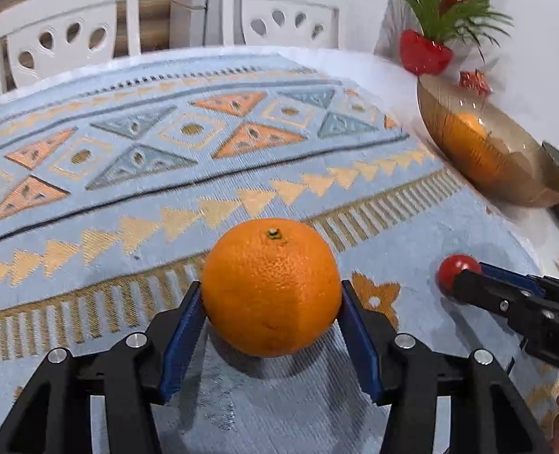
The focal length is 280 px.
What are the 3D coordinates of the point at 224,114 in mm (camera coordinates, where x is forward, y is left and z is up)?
(244, 51, 105)

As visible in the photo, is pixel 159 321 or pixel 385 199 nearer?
pixel 159 321

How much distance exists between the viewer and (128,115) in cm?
22.2

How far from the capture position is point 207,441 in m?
0.089

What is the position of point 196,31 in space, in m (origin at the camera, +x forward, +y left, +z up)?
(0.862, 0.312, 0.750)

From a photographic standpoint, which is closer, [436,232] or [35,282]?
[35,282]

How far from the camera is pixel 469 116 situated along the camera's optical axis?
0.827 ft

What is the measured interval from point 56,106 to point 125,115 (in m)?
0.105

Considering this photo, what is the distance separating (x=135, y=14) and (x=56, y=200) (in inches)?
20.72

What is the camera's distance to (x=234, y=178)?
196mm

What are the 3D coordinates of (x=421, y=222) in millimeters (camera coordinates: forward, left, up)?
(201, -110, 3)

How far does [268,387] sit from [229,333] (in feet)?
0.122

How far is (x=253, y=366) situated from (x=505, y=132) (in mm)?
509

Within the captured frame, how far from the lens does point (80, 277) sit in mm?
124

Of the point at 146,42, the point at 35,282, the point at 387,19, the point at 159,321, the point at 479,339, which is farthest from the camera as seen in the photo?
the point at 146,42

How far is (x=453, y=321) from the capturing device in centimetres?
14.6

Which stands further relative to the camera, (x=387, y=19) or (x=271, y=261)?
(x=387, y=19)

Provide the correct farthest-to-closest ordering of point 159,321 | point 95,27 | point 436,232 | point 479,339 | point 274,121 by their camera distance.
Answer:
point 95,27 → point 274,121 → point 436,232 → point 479,339 → point 159,321

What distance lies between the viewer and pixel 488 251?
191 millimetres

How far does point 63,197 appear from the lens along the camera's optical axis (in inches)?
6.07

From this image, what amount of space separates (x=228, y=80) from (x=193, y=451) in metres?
0.334

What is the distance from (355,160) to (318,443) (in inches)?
8.40

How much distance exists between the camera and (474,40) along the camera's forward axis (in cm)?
52.3
